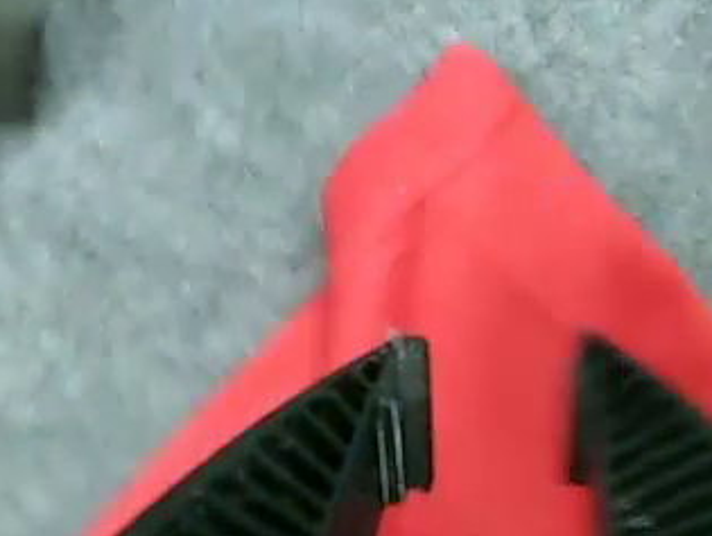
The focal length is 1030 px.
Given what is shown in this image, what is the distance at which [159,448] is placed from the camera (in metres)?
0.200

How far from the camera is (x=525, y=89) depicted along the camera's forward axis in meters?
0.202

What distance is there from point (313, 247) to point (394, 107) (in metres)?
0.031

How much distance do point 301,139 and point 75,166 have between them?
40mm

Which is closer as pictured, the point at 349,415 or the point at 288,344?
the point at 349,415

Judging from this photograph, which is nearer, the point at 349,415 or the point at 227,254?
the point at 349,415

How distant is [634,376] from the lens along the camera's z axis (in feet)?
0.385

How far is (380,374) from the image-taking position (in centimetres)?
12.4

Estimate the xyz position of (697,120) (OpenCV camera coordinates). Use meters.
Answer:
(0.072, -0.031, 0.210)

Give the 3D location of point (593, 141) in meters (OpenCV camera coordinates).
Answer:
(0.049, -0.026, 0.207)

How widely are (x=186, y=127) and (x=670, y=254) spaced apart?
10.3 centimetres

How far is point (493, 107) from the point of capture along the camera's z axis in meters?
0.197

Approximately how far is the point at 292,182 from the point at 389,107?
24 mm

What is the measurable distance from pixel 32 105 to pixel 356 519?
0.354 feet

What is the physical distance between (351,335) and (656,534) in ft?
0.324

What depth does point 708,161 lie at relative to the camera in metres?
0.212

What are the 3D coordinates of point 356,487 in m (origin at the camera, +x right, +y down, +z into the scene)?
(0.000, 0.023, 0.111)

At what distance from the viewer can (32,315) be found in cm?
19.1

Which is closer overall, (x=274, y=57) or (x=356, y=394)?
(x=356, y=394)

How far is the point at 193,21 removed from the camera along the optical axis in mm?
188

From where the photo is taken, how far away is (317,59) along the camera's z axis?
0.634 feet
